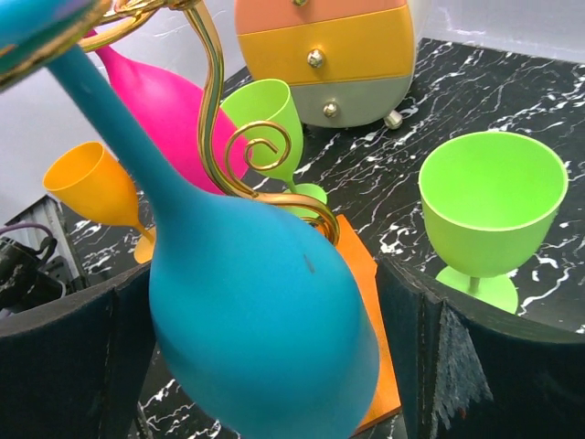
Depth to the surface at (291, 55), please.
(A) 13 inches (B) 18 inches

(B)

Answer this for the image: the surface at (10, 159) closer to the camera than the surface at (155, 165)?
(A) Yes (B) No

(B)

Guess how far the surface at (365, 224) is from the lens.
(A) 5 inches (B) 11 inches (C) 17 inches (D) 8 inches

(C)

distance from camera to the surface at (240, 394)?
(A) 2 inches (B) 4 inches

(B)

How far is the surface at (365, 224) away from the surface at (391, 111)?
(A) 3 inches (B) 1 inch (C) 7 inches (D) 2 inches

(C)

Tell me the distance between the surface at (291, 55) and the surface at (10, 159).
(A) 10 inches (B) 102 inches (C) 48 inches (D) 22 inches

(D)

How far back from the lens is the surface at (442, 340)?
(A) 5 inches (B) 3 inches

(B)

